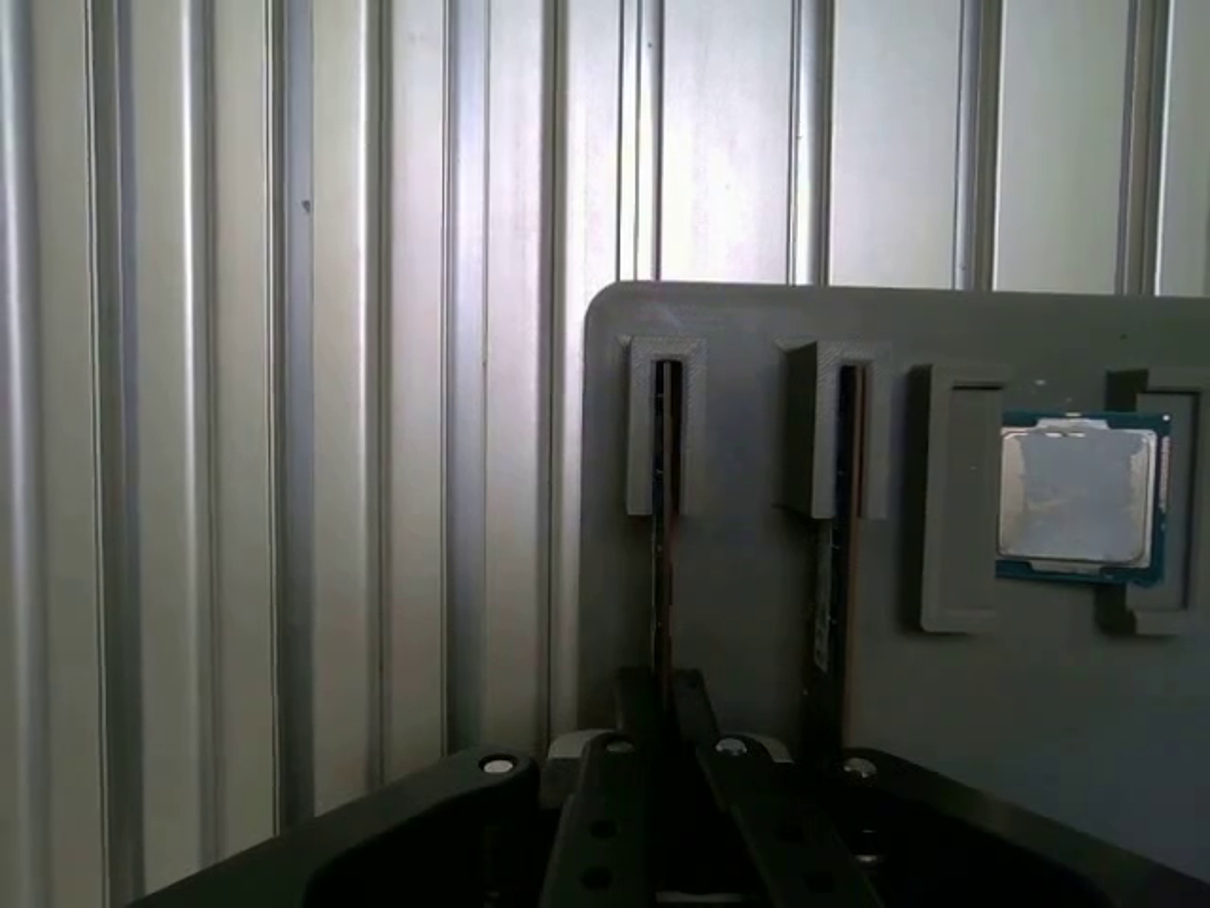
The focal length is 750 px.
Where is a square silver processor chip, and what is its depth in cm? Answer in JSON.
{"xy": [1078, 477], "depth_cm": 15.9}
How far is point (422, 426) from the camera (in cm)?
17.1
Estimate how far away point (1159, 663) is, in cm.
17.1
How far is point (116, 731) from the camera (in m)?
0.17
